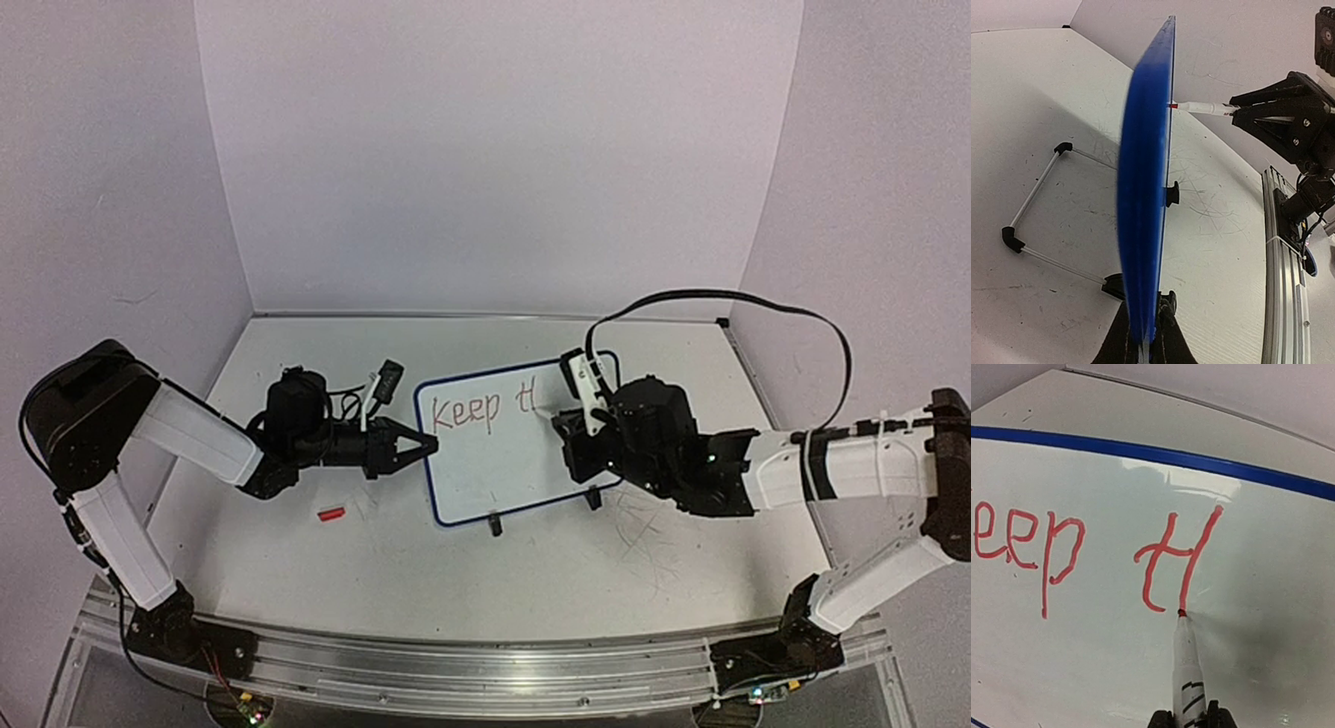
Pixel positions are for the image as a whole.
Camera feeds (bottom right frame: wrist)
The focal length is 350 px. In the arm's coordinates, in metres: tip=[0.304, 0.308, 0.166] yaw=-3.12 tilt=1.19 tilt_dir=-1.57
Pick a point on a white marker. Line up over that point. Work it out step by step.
White marker: pixel (1186, 665)
Where the gripper would land: (1197, 724)
Offset right in the image ≈ -0.004 m
Offset up in the image ≈ 0.021 m
Image right, in the arm's axes = (cos(yaw), sin(yaw)) = (cos(-3.12), sin(-3.12)) = (-1.000, -0.022)
Image up, in the arm's axes = (-sin(yaw), cos(yaw)) = (0.022, -1.000)
Move = offset right × image right + offset up × image up = -0.004 × (-1.000, -0.022) + 0.021 × (0.022, -1.000) = (0.004, -0.021) m
New position = tip + move = (0.304, 0.308) + (0.004, -0.021) = (0.308, 0.287) m
Length of the move = √(0.004² + (-0.021)²) = 0.021 m
Lined up before the move (within 0.02 m)? 0.021 ≥ 0.02, so no
